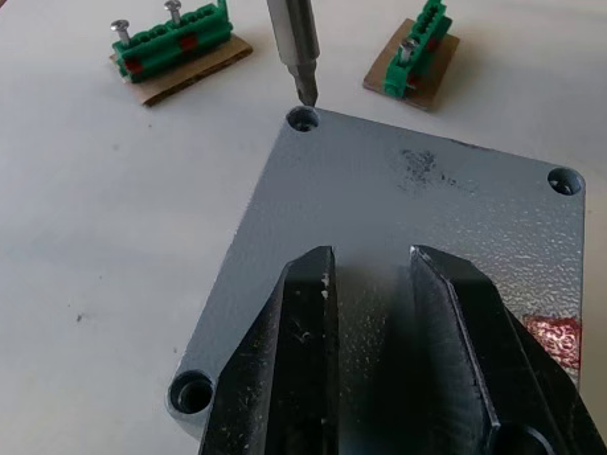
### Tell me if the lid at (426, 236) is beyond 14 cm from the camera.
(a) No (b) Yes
a

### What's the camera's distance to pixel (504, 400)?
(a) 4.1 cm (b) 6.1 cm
b

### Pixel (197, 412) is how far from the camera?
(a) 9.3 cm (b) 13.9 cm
a

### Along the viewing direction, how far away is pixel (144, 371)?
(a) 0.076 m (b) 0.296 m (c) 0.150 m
c

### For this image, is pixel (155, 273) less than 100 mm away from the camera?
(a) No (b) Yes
a

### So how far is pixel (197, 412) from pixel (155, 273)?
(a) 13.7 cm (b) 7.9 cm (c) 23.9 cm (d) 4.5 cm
b

